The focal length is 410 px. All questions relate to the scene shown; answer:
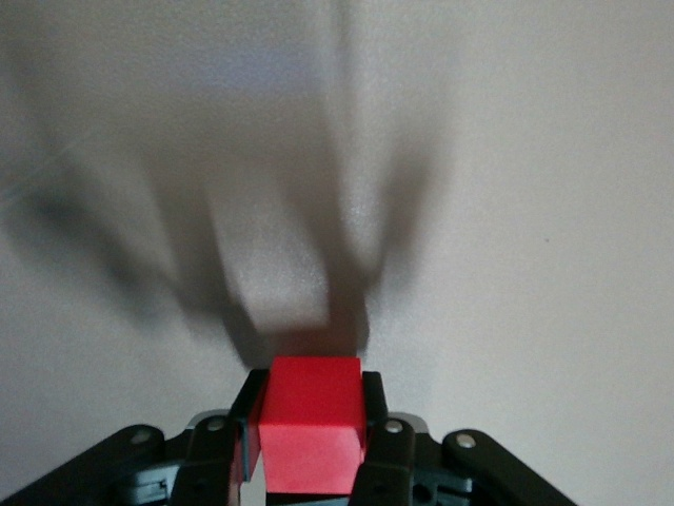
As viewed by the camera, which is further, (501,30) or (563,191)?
(563,191)

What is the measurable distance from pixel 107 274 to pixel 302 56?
95mm

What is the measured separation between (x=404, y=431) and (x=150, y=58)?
122 mm

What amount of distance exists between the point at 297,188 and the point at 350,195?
17 millimetres

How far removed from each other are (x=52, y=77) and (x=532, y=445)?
0.257 meters

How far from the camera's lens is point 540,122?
12.5 centimetres

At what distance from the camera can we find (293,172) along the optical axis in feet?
0.410

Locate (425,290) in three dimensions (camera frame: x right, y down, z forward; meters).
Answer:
(0.033, 0.012, 0.155)

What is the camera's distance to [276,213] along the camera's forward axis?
13.2 centimetres

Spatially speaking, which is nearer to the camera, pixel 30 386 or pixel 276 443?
pixel 276 443

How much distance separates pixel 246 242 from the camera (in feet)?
0.446

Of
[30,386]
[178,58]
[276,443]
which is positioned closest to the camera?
[178,58]

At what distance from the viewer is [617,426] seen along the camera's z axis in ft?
0.715

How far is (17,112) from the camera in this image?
108mm

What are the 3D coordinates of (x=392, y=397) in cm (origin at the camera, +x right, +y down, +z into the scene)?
(2.4, 6.4, 18.6)

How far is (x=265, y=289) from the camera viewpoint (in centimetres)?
14.7

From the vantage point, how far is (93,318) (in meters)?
0.145

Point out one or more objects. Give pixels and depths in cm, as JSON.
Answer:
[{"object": "red cube", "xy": [310, 422], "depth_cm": 13.5}]
